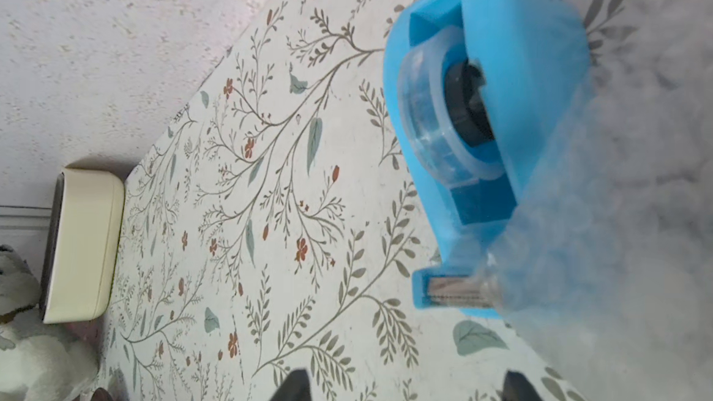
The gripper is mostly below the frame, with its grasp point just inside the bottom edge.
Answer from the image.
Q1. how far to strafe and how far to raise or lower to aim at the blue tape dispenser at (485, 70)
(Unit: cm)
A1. Right: 2.1 cm, then up: 5.9 cm

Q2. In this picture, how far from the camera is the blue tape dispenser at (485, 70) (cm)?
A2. 11.1 cm

